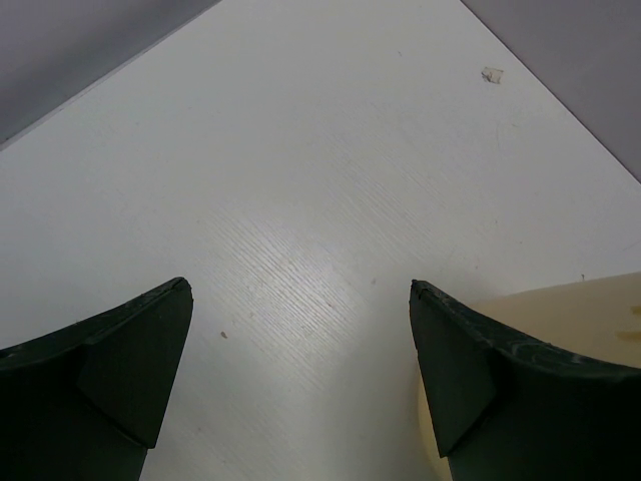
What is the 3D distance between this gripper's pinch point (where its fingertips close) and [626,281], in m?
0.200

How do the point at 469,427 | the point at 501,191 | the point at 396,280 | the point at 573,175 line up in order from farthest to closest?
the point at 573,175 → the point at 501,191 → the point at 396,280 → the point at 469,427

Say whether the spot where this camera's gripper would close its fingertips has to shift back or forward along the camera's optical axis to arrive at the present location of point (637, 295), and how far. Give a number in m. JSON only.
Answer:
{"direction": "forward", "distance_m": 0.052}

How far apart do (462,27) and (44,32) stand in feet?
1.478

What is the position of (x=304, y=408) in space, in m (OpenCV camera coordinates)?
(-0.007, 0.147, 0.350)

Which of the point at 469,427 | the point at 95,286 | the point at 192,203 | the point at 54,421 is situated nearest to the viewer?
the point at 54,421

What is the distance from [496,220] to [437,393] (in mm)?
368

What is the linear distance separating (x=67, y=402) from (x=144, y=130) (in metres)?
0.343

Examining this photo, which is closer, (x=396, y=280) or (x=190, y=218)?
(x=190, y=218)

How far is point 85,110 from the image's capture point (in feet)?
1.182

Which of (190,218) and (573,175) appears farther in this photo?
(573,175)

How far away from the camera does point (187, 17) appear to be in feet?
1.352

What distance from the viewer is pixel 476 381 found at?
0.090 meters

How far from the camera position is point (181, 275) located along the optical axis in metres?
0.350

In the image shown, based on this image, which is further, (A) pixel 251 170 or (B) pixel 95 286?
(A) pixel 251 170

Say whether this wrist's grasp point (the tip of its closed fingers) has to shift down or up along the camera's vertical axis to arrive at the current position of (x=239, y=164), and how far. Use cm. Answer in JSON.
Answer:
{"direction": "up", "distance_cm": 9.4}

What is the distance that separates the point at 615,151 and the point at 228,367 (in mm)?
533

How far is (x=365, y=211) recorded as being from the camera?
403mm

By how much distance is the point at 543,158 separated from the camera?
47.0cm

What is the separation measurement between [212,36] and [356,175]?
0.207 metres

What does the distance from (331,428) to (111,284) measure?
230 millimetres

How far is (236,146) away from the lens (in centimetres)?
38.6

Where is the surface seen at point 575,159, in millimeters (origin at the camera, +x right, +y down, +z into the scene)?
(325, -105, 482)

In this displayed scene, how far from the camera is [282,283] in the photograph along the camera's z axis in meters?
0.369

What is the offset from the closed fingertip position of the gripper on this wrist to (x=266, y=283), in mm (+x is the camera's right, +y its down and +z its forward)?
(-37, 19, 216)

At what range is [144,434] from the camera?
0.108 meters

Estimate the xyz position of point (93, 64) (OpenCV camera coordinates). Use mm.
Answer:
(-212, -174, 377)
